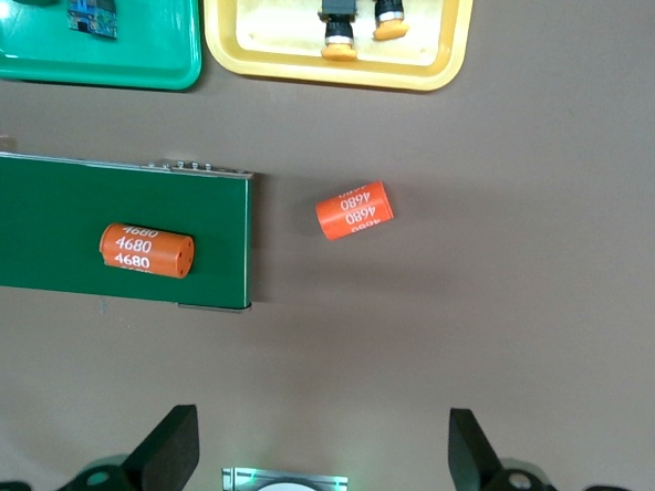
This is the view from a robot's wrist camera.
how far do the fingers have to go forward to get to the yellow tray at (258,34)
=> 0.326 meters.
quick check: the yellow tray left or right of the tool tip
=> Left.
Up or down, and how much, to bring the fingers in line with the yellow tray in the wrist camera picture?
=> Up: 0.268 meters.
